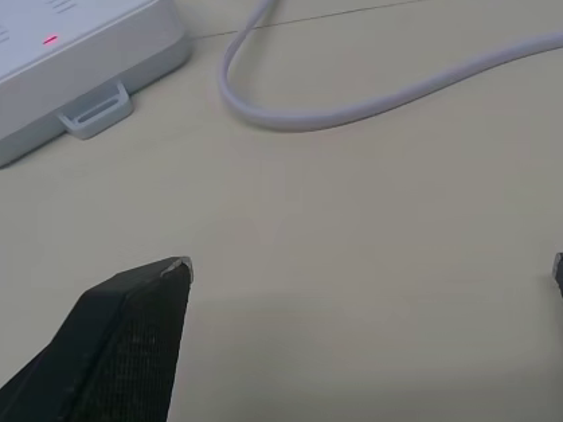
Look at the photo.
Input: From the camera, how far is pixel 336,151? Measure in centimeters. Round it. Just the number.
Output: 16
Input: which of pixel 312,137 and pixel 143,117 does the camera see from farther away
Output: pixel 143,117
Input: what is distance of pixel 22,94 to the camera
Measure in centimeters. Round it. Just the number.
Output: 18
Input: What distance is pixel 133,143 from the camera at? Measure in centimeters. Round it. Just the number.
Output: 19
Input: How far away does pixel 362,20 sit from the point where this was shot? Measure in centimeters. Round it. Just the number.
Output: 20
